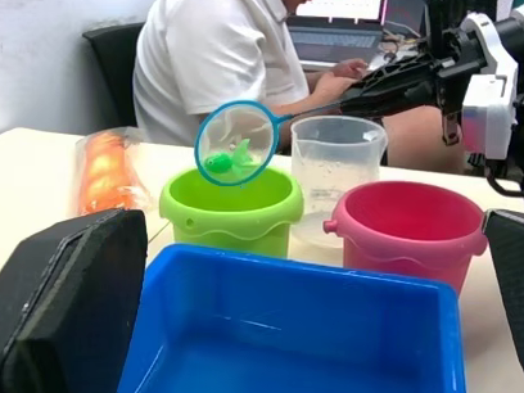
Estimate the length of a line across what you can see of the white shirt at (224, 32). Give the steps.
Actual size ≈ 29.5 cm
Edge pixels: (135, 70), (285, 8)
Size in pixels = √((285 - 135)² + (70 - 8)²) = 162 px
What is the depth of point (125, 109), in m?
0.977
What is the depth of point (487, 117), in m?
0.307
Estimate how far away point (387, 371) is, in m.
0.325
